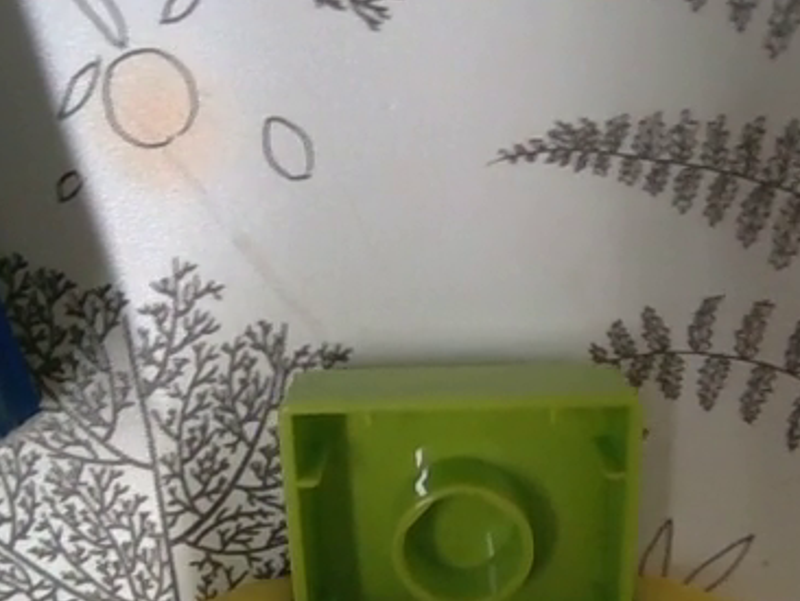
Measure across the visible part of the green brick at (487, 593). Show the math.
Real span ≈ 3.2 cm
Edges: (293, 593), (632, 593)
Apparent span = 632 - 293 = 339 px
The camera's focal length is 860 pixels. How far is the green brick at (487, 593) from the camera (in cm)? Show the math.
Distance from the camera = focal length · real span / apparent span = 860 · 3.2 / 339 = 8.1 cm
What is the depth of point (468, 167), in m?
0.083
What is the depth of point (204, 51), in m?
0.080
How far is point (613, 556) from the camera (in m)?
0.082
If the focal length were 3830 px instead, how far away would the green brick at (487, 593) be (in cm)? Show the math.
Distance from the camera = focal length · real span / apparent span = 3830 · 3.2 / 339 = 36.2 cm
